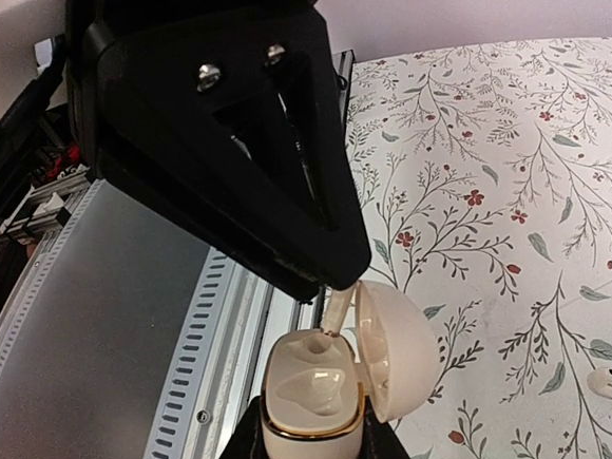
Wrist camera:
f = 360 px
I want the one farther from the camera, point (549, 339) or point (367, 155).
point (367, 155)
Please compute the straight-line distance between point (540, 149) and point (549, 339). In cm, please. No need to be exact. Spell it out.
twenty-one centimetres
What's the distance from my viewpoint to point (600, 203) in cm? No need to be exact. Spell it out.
twenty-four centimetres
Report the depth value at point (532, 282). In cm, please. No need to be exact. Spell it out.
twenty-three centimetres
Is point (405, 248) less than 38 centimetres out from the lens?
yep
